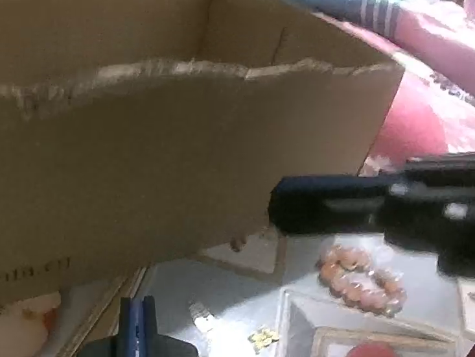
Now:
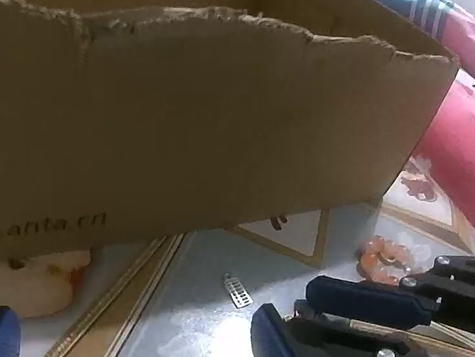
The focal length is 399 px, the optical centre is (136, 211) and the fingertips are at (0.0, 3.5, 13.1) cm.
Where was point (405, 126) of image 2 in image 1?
[356, 134]
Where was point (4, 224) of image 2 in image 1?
out of view
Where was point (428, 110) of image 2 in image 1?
[377, 115]
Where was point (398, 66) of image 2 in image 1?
[339, 83]
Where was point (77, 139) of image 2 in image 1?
[33, 198]
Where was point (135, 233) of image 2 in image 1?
[99, 272]
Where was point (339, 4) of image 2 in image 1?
[285, 19]
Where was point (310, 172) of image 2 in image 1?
[263, 193]
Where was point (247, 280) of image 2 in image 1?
[211, 304]
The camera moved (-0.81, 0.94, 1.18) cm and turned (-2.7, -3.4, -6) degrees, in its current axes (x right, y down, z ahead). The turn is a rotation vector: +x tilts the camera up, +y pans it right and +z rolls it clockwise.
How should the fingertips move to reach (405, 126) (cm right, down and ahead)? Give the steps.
In image 1: (356, 134)
Lens distortion: too large to triangulate
Depth by eye ~ 18.7 cm
Right of the camera ~ 15.5 cm
Down from the camera ~ -4.9 cm
From the fingertips = (right, down, depth) - fingertips = (15.5, -4.9, 18.7) - (0.0, 3.5, 13.1) = (15.5, -8.4, 5.6) cm
Would the fingertips close on that exact spot? no
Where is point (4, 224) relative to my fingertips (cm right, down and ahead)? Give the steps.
In image 1: out of view, so can't triangulate
Depth by eye ~ 15.3 cm
Right of the camera = (x - centre x) * depth / focal length = (4 - 136) * 15.3 / 399 = -5.1 cm
Down from the camera = (y - centre y) * depth / focal length = (224 - 211) * 15.3 / 399 = 0.5 cm
From the fingertips = (right, down, depth) - fingertips = (-5.1, 0.5, 15.3) - (0.0, 3.5, 13.1) = (-5.1, -3.0, 2.2) cm
Would the fingertips close on that exact spot? no
